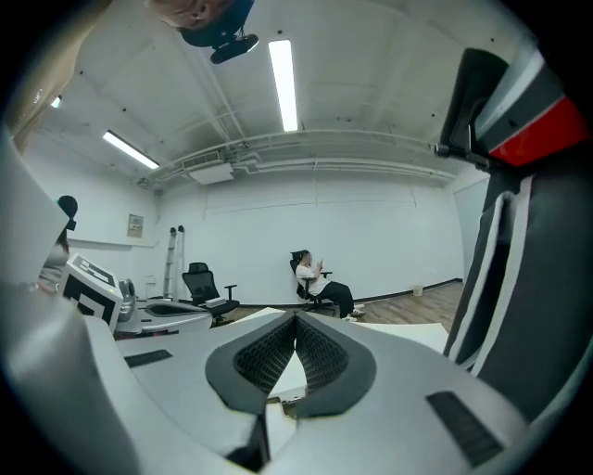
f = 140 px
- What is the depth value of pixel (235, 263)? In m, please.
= 2.68
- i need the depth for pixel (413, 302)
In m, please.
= 2.11
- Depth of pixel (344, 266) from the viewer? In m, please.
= 2.63
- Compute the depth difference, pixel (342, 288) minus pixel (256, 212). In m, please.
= -0.64
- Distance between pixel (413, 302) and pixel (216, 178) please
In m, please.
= 4.71
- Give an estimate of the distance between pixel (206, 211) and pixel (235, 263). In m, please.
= 1.38
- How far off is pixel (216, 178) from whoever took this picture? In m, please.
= 2.57
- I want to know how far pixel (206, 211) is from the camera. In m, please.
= 2.81
